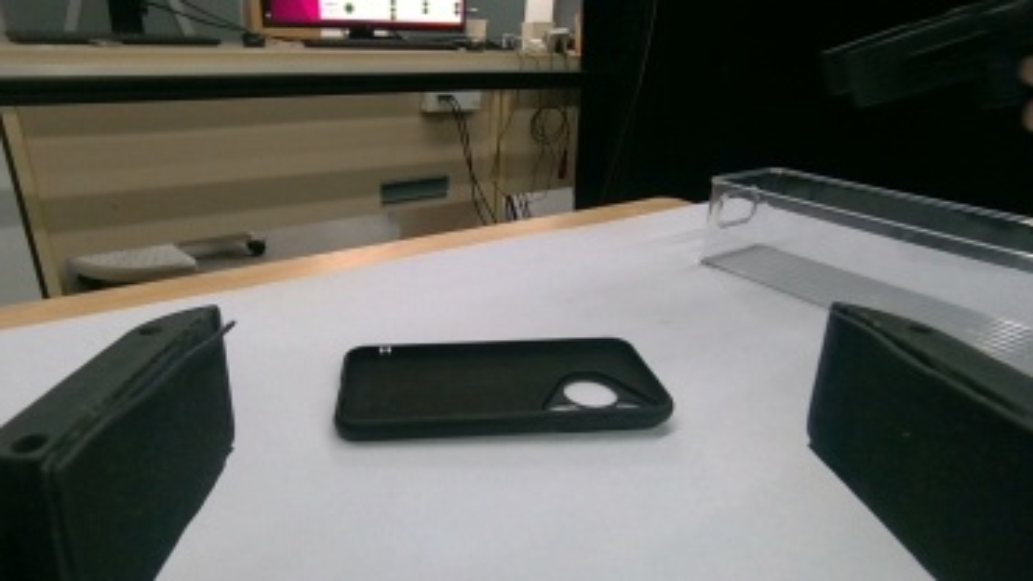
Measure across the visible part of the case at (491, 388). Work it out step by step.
Real size ≈ 17.0 cm
Opposite edges: (338, 394), (658, 382)
Size in the image = √((658 - 338)² + (394 - 382)²) = 320 px
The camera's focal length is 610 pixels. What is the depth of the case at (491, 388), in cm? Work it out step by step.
Distance = focal length × real size / size in the image = 610 × 17.0 / 320 = 32.4 cm
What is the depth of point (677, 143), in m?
1.43
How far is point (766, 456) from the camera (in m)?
0.28
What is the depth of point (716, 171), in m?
1.36
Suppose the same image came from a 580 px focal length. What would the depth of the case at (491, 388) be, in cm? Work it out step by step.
Distance = focal length × real size / size in the image = 580 × 17.0 / 320 = 30.8 cm
